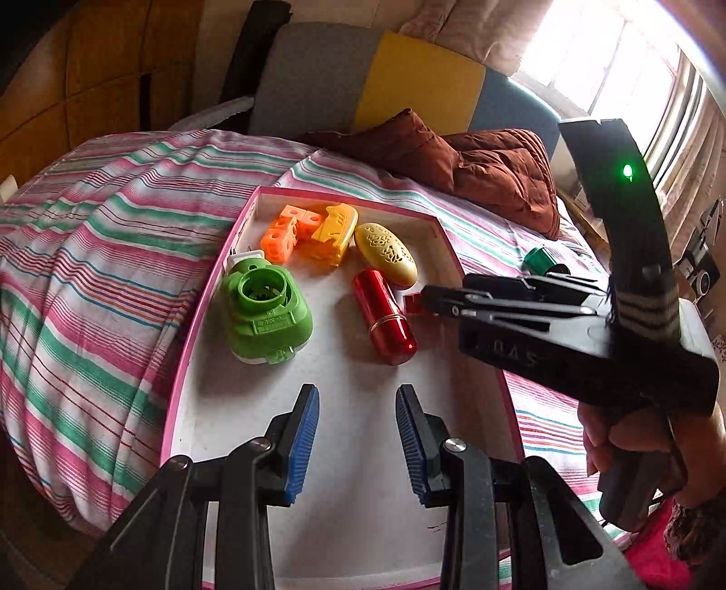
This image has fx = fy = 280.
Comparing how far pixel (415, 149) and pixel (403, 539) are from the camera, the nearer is pixel (403, 539).
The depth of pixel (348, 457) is six inches.
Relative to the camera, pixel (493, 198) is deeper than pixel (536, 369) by thirteen inches.
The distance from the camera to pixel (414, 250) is eleven inches.
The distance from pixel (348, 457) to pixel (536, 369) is four inches.
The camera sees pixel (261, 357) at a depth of six inches.
